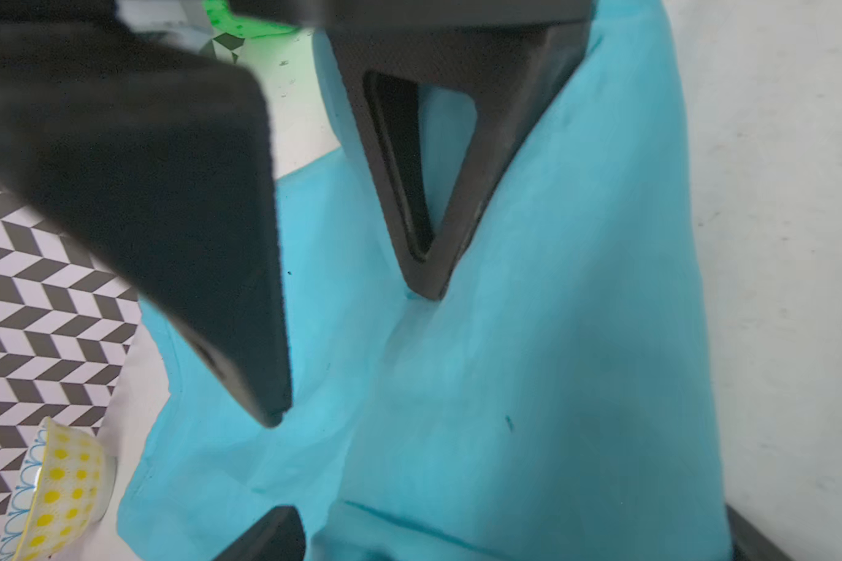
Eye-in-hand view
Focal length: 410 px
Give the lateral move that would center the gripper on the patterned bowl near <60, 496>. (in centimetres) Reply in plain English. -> Should be 33.0 centimeters left.
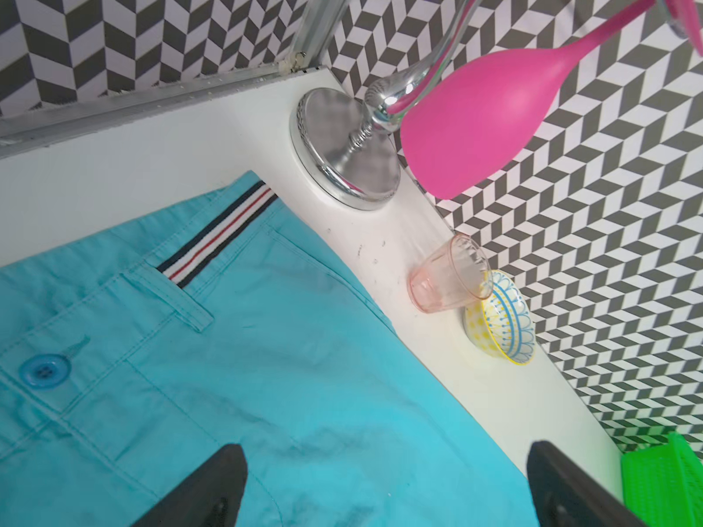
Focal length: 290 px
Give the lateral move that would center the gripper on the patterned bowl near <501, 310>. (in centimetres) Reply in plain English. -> Should be 21.4 centimeters right.
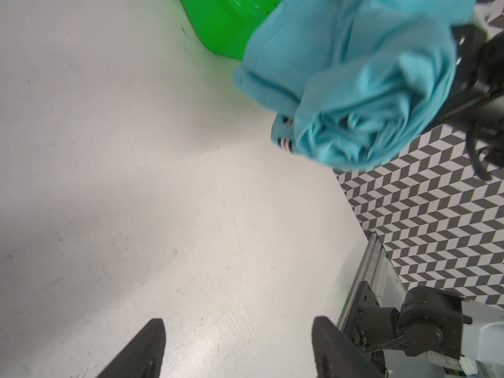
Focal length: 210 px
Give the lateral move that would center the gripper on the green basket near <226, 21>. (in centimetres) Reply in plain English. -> Should be 0.7 centimeters right.
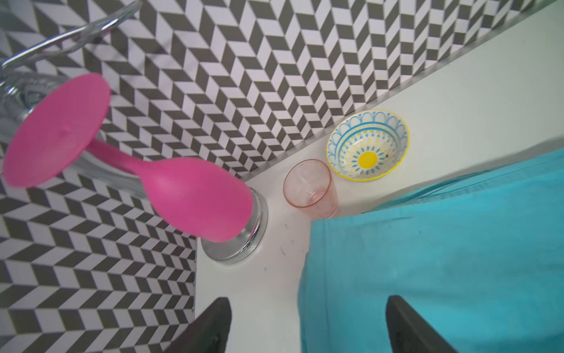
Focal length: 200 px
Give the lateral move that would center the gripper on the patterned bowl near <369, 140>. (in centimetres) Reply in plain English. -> Should be 13.5 centimeters right.
